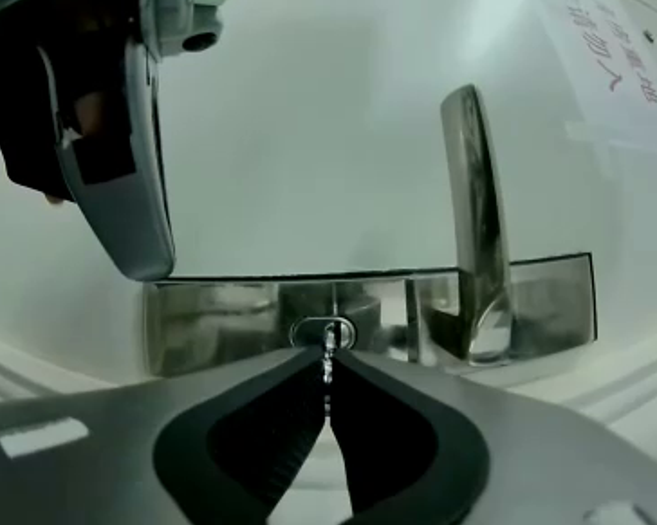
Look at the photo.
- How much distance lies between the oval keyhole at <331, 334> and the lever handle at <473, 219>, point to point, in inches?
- 4.2 inches
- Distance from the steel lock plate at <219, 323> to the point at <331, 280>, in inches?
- 3.1 inches
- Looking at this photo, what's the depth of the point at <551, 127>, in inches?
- 6.9 inches
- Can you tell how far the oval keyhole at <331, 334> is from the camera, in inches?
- 6.6 inches
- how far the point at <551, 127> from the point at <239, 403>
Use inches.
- 11.2 inches
